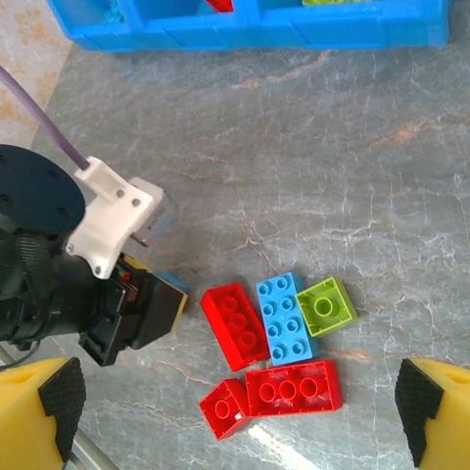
<question>Which side of the frame should the blue lego at x=291, y=343 be slid toward to align with the gripper?
1: left
2: right</question>
<answer>1</answer>
<question>Locate the red lego at x=232, y=318 first; is the lime green lego at x=326, y=305 on its left or right side in the image?
1: left
2: right</question>
<answer>2</answer>
